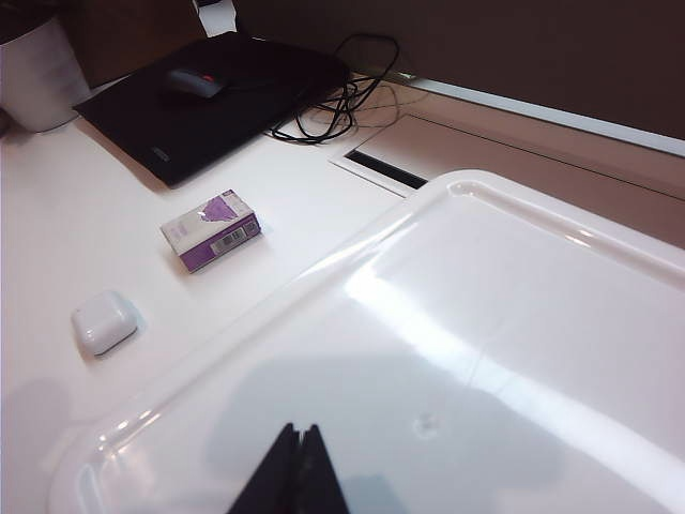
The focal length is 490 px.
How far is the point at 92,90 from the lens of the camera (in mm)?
806

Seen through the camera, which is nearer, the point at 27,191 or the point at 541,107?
the point at 541,107

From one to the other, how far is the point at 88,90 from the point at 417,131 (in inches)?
23.11

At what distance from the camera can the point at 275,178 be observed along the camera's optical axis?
0.50 meters

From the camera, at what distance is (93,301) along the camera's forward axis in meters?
0.40

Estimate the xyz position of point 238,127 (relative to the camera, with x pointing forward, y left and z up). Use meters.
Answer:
(0.557, 0.126, 0.146)

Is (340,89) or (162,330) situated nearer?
(162,330)

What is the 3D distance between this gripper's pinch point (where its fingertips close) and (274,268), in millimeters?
313

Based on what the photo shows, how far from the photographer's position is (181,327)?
381 millimetres

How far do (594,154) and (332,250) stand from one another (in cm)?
23.8

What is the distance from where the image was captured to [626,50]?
0.36 meters

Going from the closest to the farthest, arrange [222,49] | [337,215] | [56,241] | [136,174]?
1. [337,215]
2. [56,241]
3. [136,174]
4. [222,49]

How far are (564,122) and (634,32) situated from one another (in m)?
0.12

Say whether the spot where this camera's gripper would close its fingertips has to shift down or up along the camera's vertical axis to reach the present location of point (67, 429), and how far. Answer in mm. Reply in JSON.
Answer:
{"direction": "down", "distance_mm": 83}

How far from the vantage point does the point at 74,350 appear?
0.39 metres

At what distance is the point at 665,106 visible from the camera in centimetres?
36.6

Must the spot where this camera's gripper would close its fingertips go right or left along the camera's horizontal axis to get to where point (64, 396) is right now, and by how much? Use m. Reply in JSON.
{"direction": "left", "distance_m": 0.199}

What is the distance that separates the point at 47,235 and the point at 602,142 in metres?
0.56

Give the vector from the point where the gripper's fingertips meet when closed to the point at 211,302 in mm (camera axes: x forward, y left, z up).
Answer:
(297, 102, -1)

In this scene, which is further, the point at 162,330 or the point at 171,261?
the point at 171,261

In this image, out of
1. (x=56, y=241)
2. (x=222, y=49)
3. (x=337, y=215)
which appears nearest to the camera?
(x=337, y=215)

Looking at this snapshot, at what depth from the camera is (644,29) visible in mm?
341

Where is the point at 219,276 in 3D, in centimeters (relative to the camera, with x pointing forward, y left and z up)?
(41.2, 10.9, -1.8)

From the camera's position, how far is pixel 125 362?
36.8 centimetres

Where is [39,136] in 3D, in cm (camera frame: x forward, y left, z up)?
(73.6, 46.7, 17.9)

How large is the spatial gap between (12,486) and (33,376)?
0.298 ft

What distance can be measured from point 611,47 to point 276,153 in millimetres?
328
